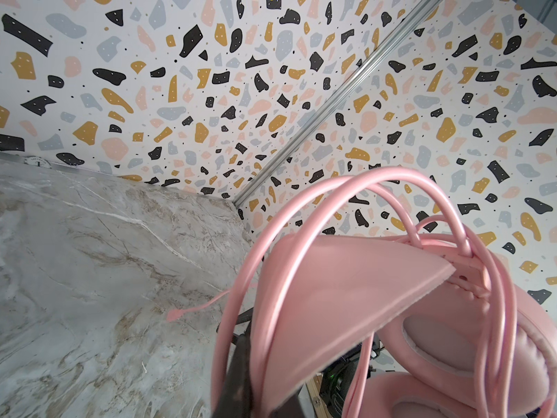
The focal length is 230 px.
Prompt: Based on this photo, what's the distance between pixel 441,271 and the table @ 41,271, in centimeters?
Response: 49.0

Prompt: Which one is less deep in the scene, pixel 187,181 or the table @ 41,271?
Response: table @ 41,271

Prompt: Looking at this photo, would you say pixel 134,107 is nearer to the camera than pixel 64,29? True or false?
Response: false

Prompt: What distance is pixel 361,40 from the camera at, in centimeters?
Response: 70.0

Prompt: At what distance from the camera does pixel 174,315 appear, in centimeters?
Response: 45.3

